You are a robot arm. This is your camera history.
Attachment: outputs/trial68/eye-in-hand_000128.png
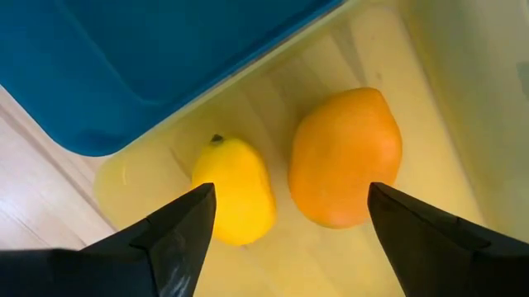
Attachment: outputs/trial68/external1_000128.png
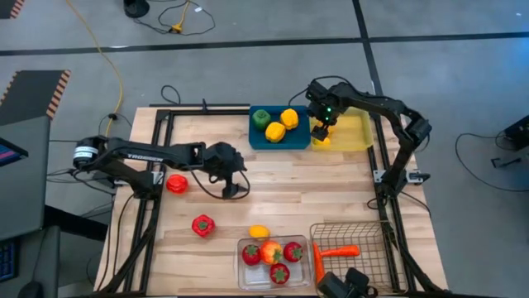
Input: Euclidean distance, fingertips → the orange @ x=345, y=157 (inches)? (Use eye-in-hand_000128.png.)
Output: approx 1.3 inches
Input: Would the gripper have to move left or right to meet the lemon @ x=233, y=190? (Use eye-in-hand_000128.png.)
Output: Looks like left.
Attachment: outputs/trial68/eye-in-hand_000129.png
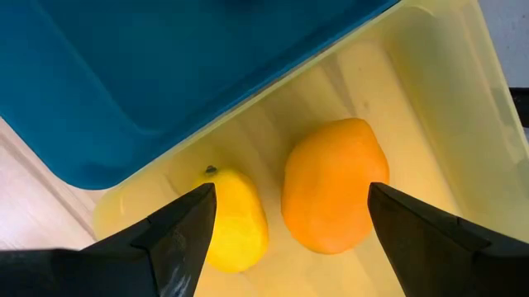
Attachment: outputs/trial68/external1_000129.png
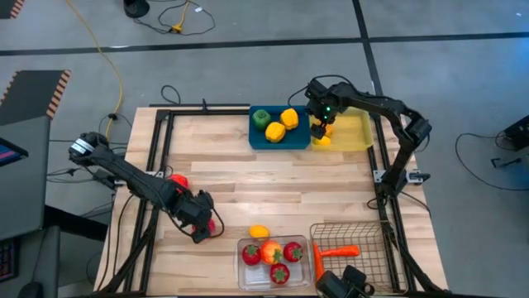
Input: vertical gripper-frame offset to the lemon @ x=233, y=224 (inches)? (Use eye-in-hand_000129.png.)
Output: Go 1.3 inches down.
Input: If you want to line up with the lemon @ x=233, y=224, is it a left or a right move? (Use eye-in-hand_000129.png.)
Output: That's left.
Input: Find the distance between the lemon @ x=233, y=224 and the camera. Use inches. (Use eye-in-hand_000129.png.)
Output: 5.7 inches, roughly.
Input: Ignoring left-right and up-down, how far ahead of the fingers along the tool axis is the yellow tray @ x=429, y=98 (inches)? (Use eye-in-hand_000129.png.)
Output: About 2.8 inches, forward only.
